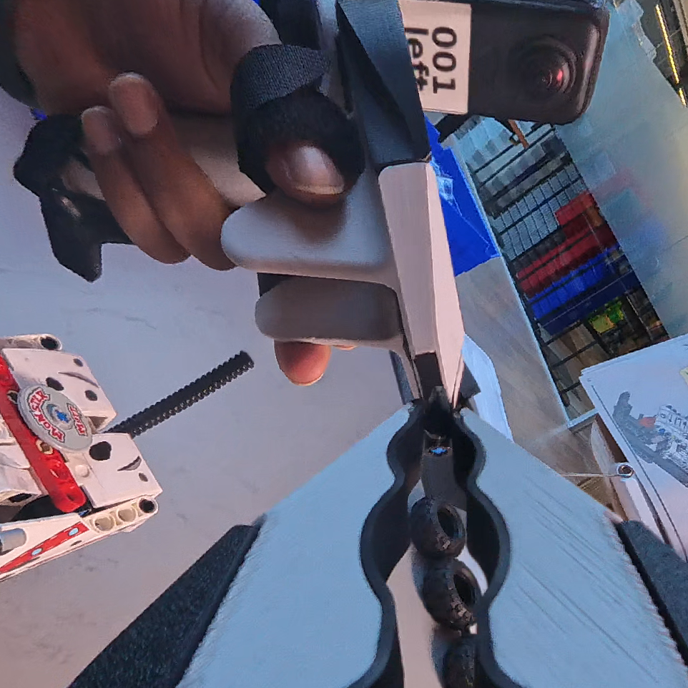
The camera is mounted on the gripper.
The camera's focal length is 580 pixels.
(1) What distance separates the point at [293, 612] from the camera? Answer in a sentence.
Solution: Its depth is about 76 mm.
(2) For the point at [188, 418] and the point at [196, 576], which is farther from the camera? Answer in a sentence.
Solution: My answer is the point at [188, 418].
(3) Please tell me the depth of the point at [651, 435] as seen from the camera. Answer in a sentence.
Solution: It's about 424 mm away.
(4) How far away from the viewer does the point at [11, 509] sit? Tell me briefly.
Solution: Roughly 174 mm from the viewpoint.
